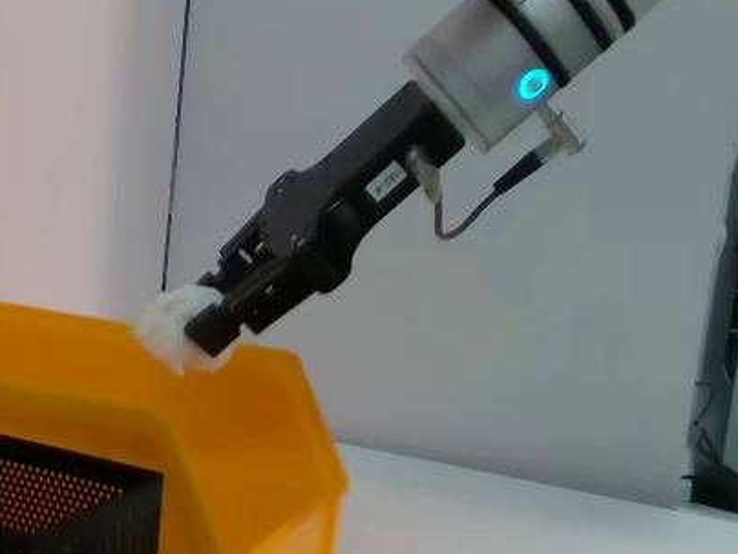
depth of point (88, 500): 390mm
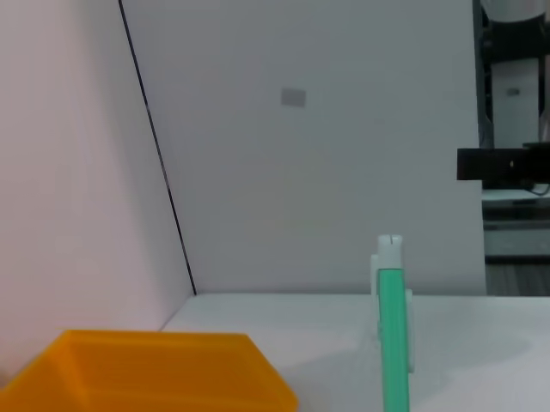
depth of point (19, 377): 437mm
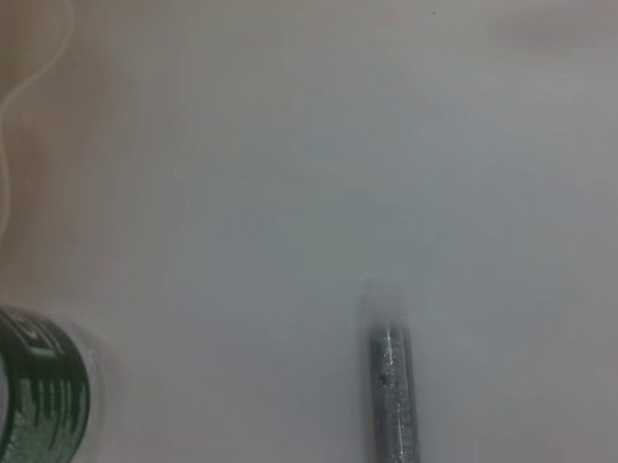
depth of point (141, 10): 259mm
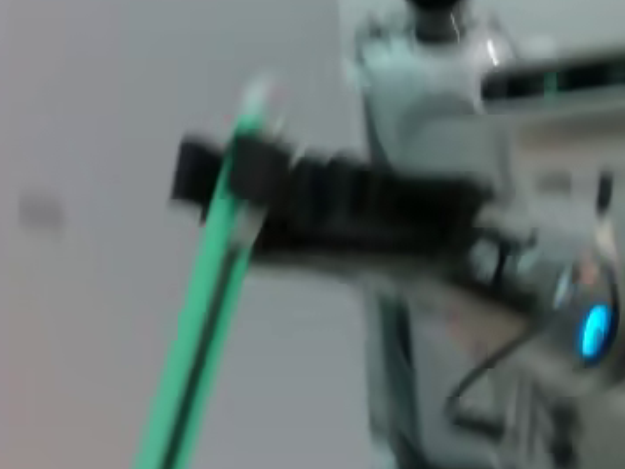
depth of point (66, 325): 694mm
